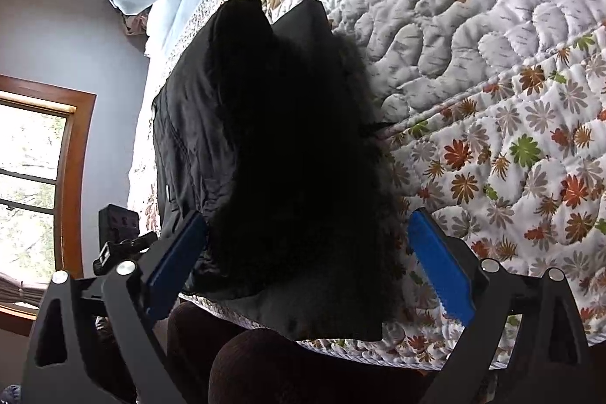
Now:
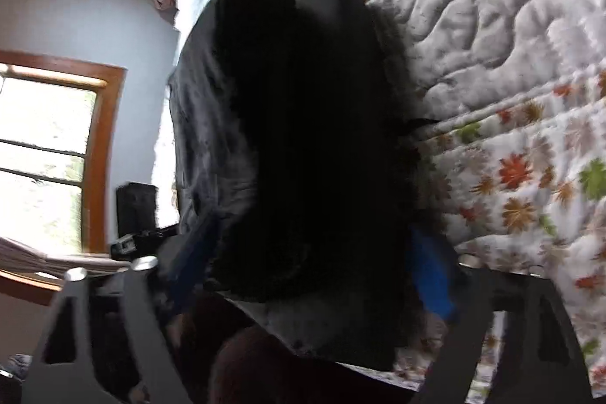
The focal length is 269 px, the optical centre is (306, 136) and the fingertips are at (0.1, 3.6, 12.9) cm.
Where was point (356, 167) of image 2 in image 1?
[333, 160]
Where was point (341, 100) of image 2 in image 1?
[318, 108]
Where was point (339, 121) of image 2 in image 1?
[317, 124]
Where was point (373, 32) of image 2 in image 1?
[339, 56]
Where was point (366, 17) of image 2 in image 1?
[333, 44]
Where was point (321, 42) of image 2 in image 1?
[299, 63]
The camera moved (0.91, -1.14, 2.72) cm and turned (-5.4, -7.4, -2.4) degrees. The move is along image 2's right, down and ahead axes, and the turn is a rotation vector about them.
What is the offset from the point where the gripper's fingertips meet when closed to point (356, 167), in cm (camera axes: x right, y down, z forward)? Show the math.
Same point in image 1: (333, 160)
Lens distortion: small
Without the rotation = (333, 160) rotated by (5.4, 7.4, 2.4) degrees = (368, 137)
Disparity in y = 137 - 167 = -30 px
Pixels from centre = 137 - 136 = 1 px
Depth = (focal length * move down - pixels from centre * move ahead) / disparity = (269 * (-1.14) - 1 * 2.72) / (-30) = (-306.66 - 2.72) / (-30) = -309.38 / (-30) = 10.3 cm
Right of the camera = (x - centre x) * depth / focal length = (356 - 306) * 10.3 / 269 = 1.9 cm
Down from the camera = (y - centre y) * depth / focal length = (167 - 136) * 10.3 / 269 = 1.2 cm
Offset = (right, down, depth) - fingertips = (1.9, 1.2, 10.3) - (0.1, 3.6, 12.9) = (1.8, -2.4, -2.6) cm
Between the fingers? no
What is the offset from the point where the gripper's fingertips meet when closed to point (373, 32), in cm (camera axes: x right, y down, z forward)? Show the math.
Same point in image 1: (339, 56)
Lens distortion: small
Without the rotation = (339, 56) rotated by (5.4, 7.4, 2.4) degrees = (381, 27)
Disparity in x = 381 - 373 = 8 px, too small to triangulate
Estimated depth ~ 13.2 cm
Right of the camera ~ 3.6 cm
Down from the camera ~ -5.5 cm
Offset = (right, down, depth) - fingertips = (3.6, -5.5, 13.2) - (0.1, 3.6, 12.9) = (3.5, -9.1, 0.3) cm
Between the fingers? no
